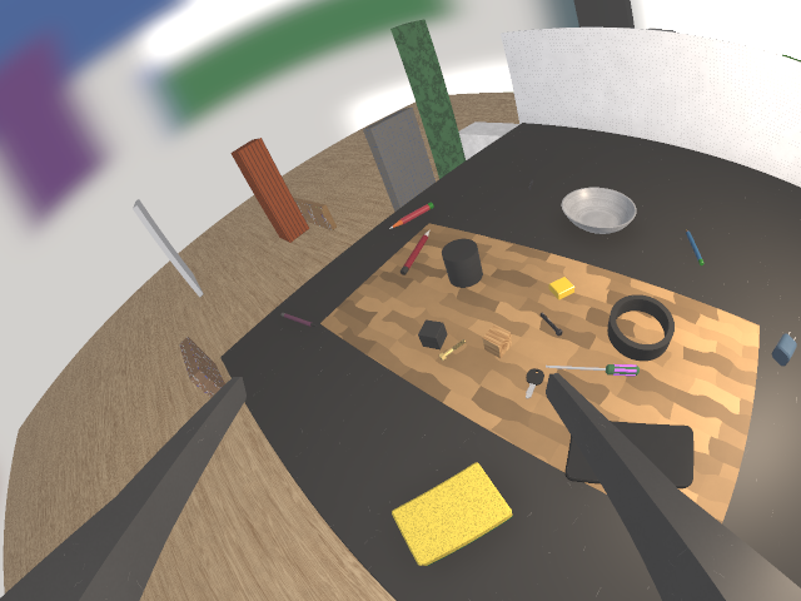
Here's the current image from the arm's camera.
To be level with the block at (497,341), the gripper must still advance 27.8 centimeters.
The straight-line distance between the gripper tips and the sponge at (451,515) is 24.7 centimeters.
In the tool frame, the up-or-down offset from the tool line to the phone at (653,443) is 16.3 centimeters down.
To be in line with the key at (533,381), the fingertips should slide 16.7 centimeters right.
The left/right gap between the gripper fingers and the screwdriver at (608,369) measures 25.2 centimeters right.
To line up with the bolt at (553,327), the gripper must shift right.
